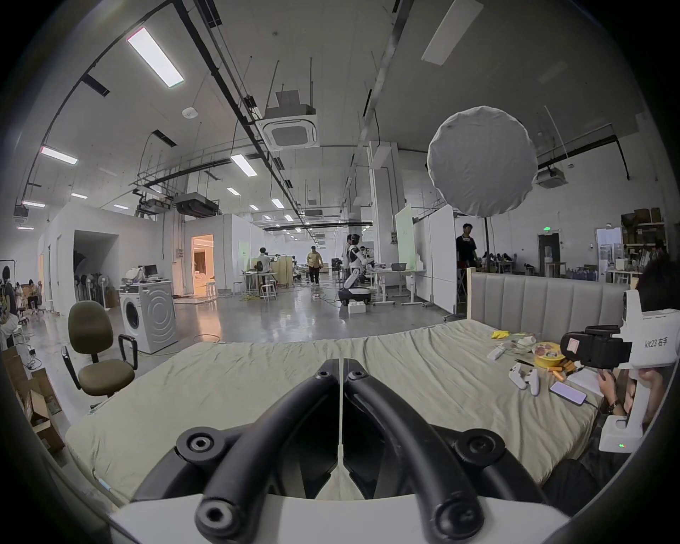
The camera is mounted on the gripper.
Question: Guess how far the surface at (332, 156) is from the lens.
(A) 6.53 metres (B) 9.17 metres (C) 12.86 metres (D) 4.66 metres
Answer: (A) 6.53 metres

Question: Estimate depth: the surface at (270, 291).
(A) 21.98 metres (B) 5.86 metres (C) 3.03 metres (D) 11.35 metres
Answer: (B) 5.86 metres

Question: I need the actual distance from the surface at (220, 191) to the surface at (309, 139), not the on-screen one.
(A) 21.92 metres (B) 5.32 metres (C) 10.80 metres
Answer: (B) 5.32 metres

